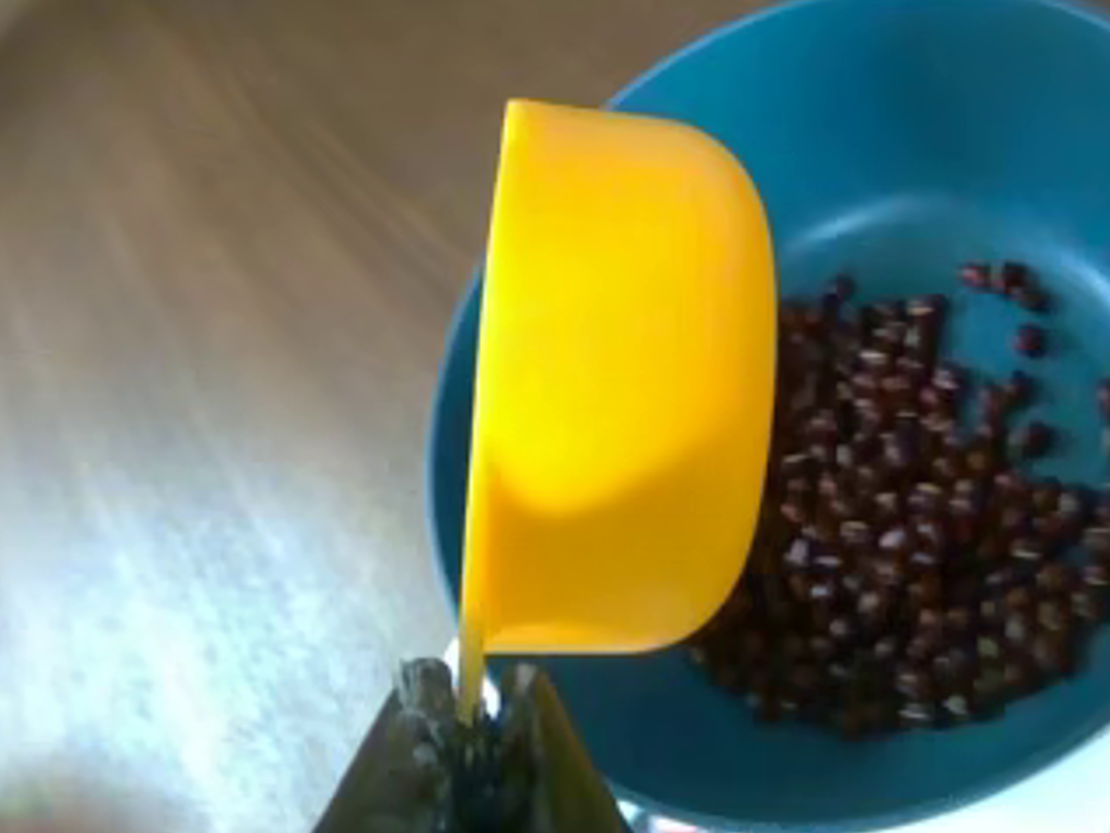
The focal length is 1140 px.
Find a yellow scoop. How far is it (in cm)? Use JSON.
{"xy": [621, 425], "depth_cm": 10.4}
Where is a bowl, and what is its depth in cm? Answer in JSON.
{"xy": [957, 120], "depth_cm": 25.0}
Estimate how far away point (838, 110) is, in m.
0.264
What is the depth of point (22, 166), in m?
0.751
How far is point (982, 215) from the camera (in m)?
0.262
